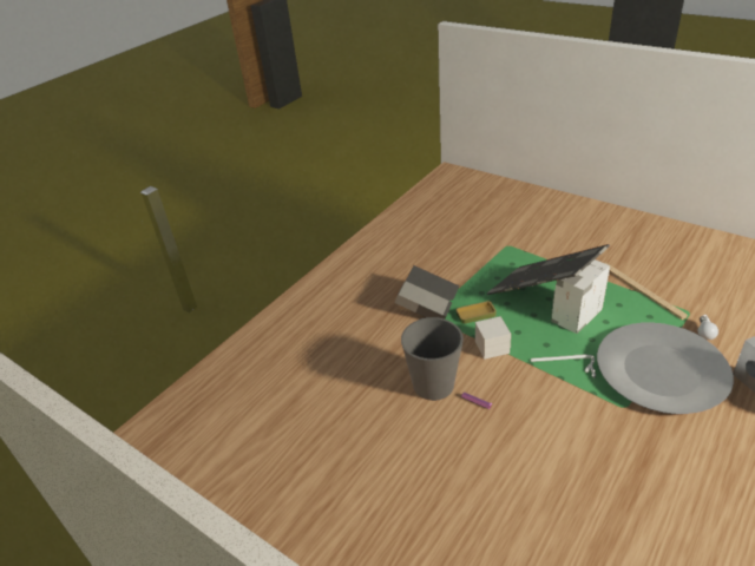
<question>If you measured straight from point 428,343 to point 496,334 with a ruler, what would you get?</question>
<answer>~0.11 metres</answer>
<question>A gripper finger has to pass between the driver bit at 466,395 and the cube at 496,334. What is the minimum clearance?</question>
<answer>~0.08 metres</answer>
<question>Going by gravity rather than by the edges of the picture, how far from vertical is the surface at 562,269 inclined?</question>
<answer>~53 deg</answer>
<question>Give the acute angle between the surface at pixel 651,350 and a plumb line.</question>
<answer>~89 deg</answer>
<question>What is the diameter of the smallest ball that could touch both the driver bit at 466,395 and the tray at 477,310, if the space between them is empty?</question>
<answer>~0.16 metres</answer>
